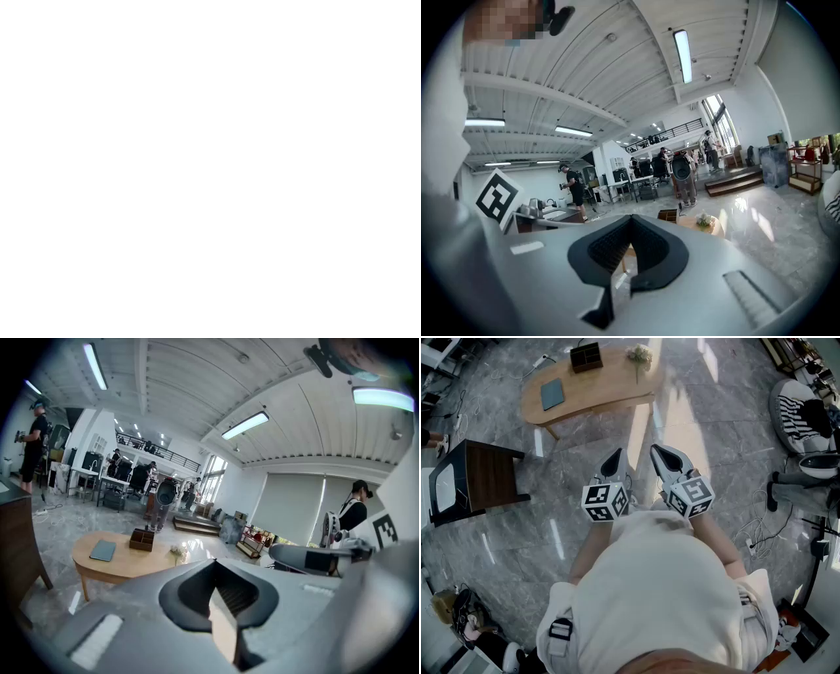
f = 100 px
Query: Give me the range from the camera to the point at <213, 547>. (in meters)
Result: approximately 2.21 meters
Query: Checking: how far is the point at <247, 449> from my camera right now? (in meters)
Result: approximately 2.57 meters
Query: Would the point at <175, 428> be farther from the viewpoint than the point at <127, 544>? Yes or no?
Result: yes
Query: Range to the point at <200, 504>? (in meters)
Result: approximately 4.30 meters
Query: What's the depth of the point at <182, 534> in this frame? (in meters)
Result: approximately 2.29 meters
